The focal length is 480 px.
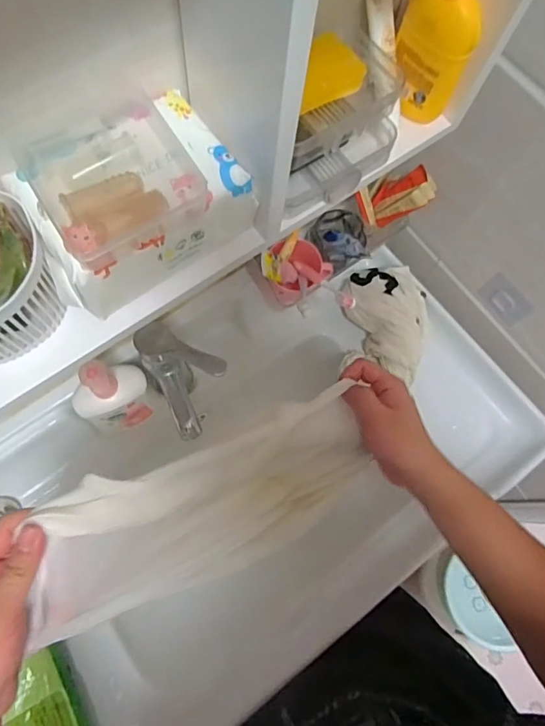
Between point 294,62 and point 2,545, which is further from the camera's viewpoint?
point 2,545

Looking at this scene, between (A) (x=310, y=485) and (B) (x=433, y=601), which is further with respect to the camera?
(B) (x=433, y=601)

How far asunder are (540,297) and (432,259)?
183 millimetres

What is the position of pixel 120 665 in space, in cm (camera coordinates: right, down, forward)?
(-19.5, 38.6, 63.1)

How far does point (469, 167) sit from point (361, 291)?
0.212 m

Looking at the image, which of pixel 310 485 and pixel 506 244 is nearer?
pixel 310 485

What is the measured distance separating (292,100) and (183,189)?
0.093 meters

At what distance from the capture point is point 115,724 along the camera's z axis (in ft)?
1.989

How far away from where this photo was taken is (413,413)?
1.593ft

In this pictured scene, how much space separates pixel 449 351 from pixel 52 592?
61.5cm

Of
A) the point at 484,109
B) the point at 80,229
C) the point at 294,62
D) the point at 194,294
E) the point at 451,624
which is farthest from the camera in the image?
the point at 451,624

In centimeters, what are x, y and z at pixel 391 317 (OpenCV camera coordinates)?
(17.0, -6.7, 70.1)

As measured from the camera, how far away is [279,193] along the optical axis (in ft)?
1.165

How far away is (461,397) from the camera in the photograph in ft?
2.429

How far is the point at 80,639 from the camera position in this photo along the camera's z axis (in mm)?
622

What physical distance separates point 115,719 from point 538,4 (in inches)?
35.20

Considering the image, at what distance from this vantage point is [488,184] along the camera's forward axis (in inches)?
22.92

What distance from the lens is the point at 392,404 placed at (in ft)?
1.603

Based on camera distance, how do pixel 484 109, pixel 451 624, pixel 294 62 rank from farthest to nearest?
pixel 451 624 → pixel 484 109 → pixel 294 62

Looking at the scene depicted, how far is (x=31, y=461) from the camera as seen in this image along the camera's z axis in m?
0.669

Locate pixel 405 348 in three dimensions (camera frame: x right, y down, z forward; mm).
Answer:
(190, -23, 702)

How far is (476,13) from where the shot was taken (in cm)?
36.5

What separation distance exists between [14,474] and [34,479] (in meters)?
0.029
